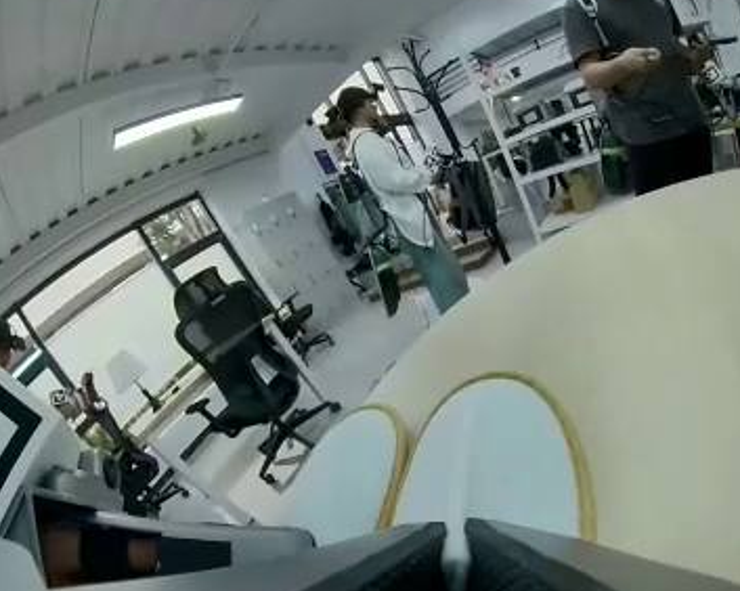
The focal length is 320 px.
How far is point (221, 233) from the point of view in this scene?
15.450ft

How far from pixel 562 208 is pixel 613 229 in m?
2.95

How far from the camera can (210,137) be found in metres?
4.09

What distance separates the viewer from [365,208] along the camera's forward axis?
1.76 m

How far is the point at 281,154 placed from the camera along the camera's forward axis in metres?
5.35

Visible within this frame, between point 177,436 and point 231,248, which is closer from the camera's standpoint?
point 177,436

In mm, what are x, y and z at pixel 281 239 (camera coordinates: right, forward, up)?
(-1207, 4537, 768)

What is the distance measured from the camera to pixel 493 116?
2.56 meters

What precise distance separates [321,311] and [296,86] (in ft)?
9.72

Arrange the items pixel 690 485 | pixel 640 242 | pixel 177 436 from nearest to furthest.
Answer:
pixel 690 485 < pixel 640 242 < pixel 177 436

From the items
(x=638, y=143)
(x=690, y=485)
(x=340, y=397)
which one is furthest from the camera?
(x=340, y=397)

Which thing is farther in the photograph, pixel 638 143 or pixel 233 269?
pixel 233 269

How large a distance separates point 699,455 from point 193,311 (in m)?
1.83

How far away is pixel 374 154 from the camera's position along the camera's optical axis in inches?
64.63

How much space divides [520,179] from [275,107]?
132.87 inches

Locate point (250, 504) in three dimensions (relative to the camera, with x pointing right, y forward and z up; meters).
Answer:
(-0.895, 1.900, -1.360)

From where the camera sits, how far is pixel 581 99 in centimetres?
212.7

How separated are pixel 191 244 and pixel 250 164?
4.947 ft

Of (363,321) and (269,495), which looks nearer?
(269,495)

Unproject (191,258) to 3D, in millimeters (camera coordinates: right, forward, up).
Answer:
(-2457, 4409, 561)

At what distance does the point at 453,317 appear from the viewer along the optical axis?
0.38 m

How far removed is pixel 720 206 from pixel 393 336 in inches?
108.47

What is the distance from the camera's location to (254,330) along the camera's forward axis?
1.90 m
